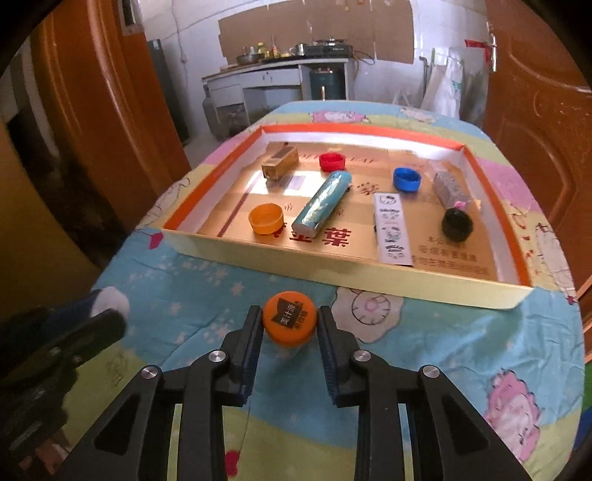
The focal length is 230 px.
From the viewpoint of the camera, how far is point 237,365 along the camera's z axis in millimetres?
75

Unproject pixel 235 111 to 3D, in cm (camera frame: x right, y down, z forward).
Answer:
(-49.7, -125.9, 171.0)

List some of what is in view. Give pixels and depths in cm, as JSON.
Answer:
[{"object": "shallow cardboard tray", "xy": [355, 276], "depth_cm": 13.9}, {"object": "orange printed cap", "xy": [289, 323], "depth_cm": 11.4}, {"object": "teal tube", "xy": [322, 204], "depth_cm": 19.0}, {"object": "white box", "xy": [391, 229], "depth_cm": 16.2}, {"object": "grey roll", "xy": [450, 189], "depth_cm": 17.1}, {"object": "small wooden box", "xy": [280, 163], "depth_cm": 23.8}]

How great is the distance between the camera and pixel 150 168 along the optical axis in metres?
0.251

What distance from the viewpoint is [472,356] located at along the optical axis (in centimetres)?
10.2

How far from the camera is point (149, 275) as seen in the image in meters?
0.185

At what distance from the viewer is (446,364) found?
10.5cm

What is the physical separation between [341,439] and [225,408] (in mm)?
70

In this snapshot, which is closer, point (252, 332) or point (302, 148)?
point (252, 332)

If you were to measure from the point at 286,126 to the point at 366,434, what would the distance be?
344mm

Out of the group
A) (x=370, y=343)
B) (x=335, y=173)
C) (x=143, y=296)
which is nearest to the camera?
(x=370, y=343)

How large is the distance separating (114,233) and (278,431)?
0.281 m

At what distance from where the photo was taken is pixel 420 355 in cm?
11.3

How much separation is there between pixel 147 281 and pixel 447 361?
0.811 feet

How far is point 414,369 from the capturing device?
0.109 metres

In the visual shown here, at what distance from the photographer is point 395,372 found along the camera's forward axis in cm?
7.2

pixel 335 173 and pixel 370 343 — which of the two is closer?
pixel 370 343

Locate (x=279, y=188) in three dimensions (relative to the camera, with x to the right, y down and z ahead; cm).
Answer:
(-1.3, -6.9, 23.5)
